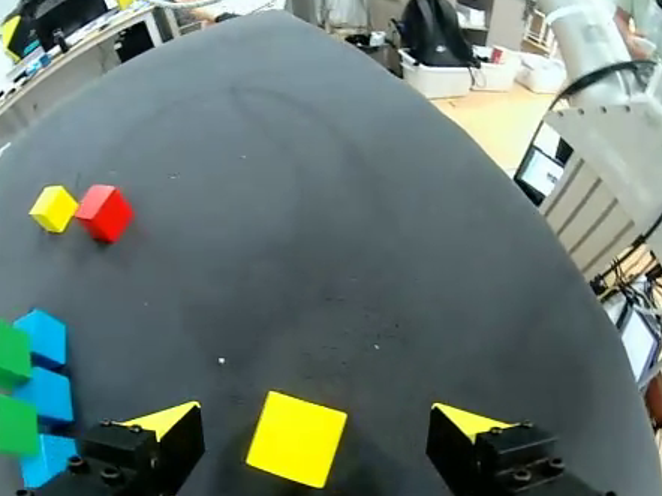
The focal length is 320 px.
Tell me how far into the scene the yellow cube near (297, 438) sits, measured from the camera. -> About 0.097 metres
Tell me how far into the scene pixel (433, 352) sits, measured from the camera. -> About 0.142 metres
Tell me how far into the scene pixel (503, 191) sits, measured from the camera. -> About 0.199 metres
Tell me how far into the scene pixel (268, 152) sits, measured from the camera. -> About 0.229 metres
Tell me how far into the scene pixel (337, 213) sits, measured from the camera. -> About 0.191 metres
